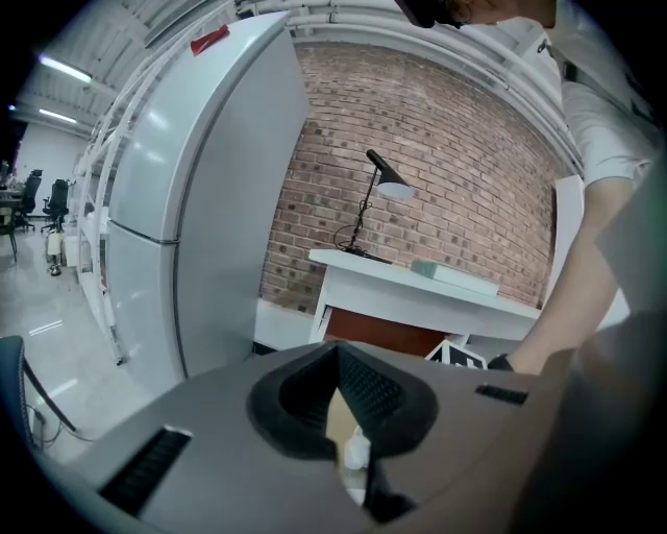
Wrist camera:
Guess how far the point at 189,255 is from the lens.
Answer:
Depth: 0.315m.
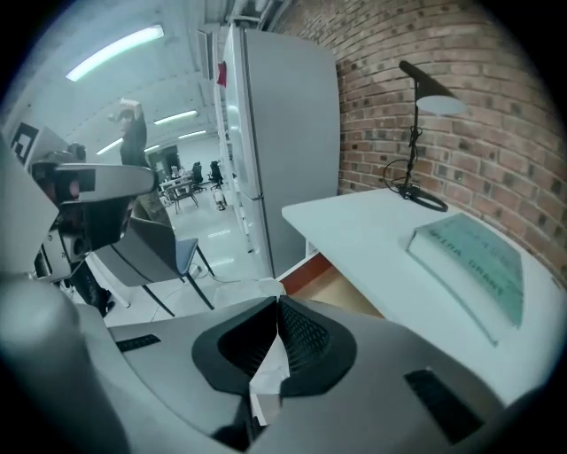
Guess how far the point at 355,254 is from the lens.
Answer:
Depth: 0.173m.
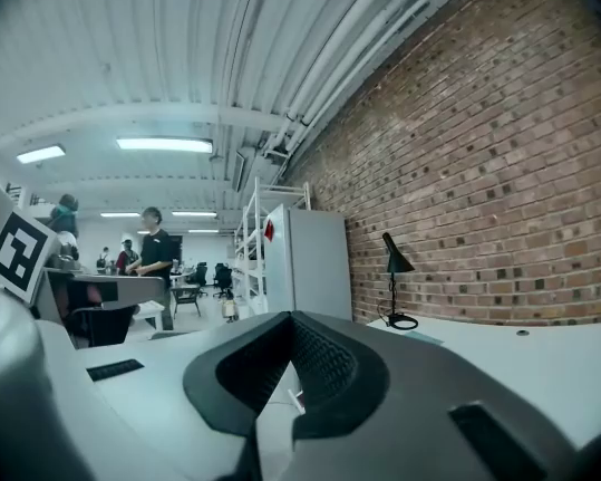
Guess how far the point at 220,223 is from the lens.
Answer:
Depth: 4.696m.
